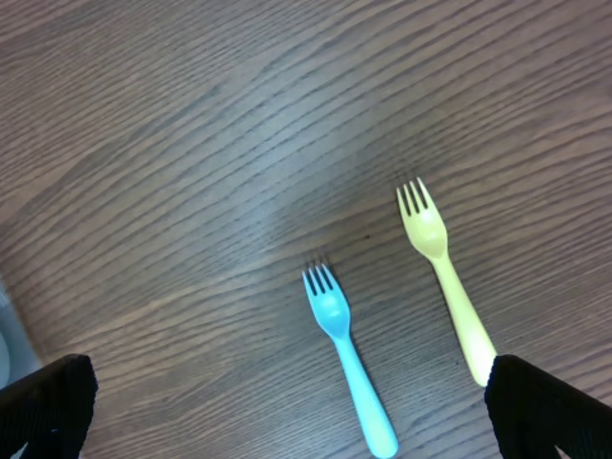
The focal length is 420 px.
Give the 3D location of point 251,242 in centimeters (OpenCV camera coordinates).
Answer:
(-4.0, 1.0, 30.1)

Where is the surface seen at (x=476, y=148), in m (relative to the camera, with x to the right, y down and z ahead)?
(0.116, -0.055, 0.288)

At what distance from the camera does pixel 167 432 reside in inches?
12.73

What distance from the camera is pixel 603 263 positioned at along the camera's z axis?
297 millimetres

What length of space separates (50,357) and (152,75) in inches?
9.20

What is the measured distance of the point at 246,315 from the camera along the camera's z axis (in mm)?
308

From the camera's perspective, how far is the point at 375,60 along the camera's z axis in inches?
11.06

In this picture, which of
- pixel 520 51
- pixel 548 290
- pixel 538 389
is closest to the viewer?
pixel 538 389

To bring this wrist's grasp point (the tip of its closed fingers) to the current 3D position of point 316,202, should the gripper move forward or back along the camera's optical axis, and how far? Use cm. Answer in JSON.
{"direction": "forward", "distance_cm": 20.0}

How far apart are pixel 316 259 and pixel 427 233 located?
0.259ft

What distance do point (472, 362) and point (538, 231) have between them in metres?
0.103

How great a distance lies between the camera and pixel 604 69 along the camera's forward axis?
27.9cm

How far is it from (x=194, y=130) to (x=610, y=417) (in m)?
0.276

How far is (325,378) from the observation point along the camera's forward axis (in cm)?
31.3

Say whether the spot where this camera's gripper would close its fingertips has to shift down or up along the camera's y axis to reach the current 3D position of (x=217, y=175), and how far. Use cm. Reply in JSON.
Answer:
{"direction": "up", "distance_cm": 7.3}

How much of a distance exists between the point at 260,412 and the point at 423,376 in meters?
0.127

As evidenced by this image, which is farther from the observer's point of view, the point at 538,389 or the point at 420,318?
the point at 420,318

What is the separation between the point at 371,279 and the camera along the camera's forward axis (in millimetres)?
302

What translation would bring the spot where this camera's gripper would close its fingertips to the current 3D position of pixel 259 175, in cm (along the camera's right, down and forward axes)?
(-2.8, -7.3, 19.9)

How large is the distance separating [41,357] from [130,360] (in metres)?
0.074

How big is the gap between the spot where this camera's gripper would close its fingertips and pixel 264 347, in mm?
225

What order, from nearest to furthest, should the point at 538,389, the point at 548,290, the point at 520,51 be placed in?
the point at 538,389 → the point at 520,51 → the point at 548,290

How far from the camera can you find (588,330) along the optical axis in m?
0.304

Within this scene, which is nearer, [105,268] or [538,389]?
[538,389]

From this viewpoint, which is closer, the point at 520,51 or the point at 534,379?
the point at 534,379

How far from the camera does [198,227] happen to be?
0.984 feet

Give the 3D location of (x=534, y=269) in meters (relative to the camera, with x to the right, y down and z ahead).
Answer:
(0.161, 0.028, 0.298)
